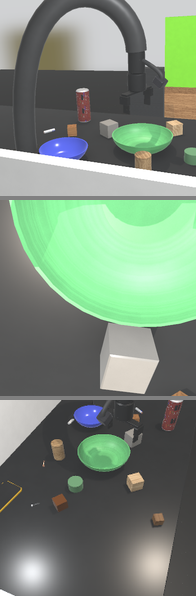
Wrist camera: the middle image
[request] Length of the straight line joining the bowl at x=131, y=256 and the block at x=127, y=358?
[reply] Best guess: 9.3 cm.
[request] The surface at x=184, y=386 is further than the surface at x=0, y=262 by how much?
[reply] 9.3 cm more distance.
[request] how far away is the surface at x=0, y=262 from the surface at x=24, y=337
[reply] About 9.1 cm apart.
